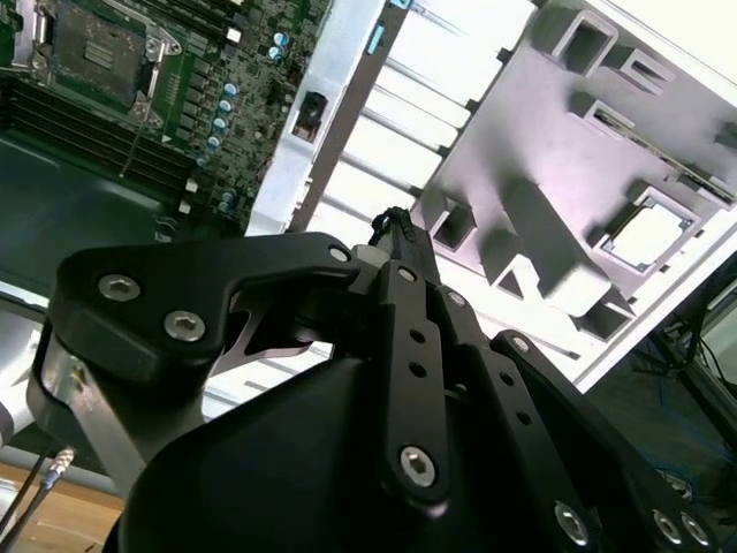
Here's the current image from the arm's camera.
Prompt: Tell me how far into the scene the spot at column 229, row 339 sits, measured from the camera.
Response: The range from the camera to the spot at column 229, row 339 is 9.7 cm.

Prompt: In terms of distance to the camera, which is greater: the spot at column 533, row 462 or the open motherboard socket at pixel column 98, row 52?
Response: Between the spot at column 533, row 462 and the open motherboard socket at pixel column 98, row 52, the greater distance from the camera belongs to the open motherboard socket at pixel column 98, row 52.

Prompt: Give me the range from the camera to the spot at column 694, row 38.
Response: From where the picture was taken, the spot at column 694, row 38 is about 30.8 cm away.

